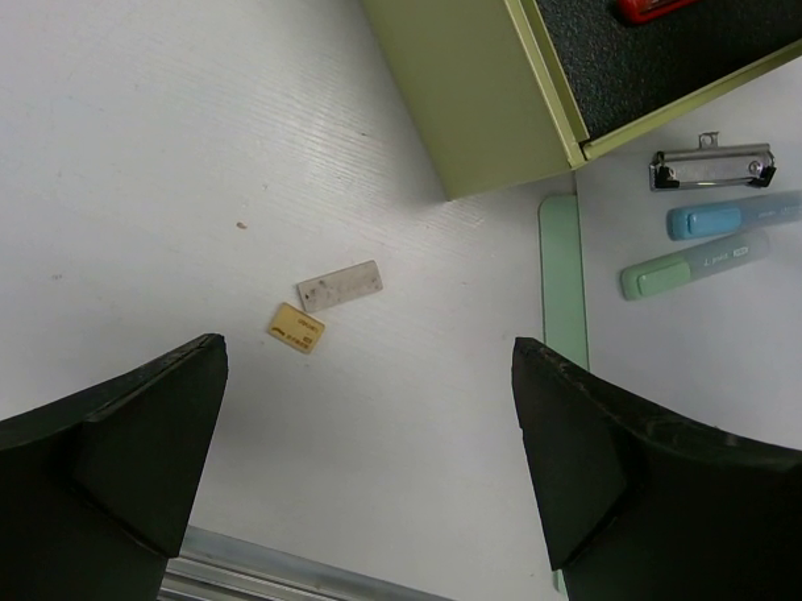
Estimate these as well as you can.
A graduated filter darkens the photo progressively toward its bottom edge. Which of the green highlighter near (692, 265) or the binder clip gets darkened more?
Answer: the green highlighter
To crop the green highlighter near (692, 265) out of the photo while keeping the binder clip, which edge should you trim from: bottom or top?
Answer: bottom
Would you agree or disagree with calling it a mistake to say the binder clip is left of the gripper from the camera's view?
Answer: agree
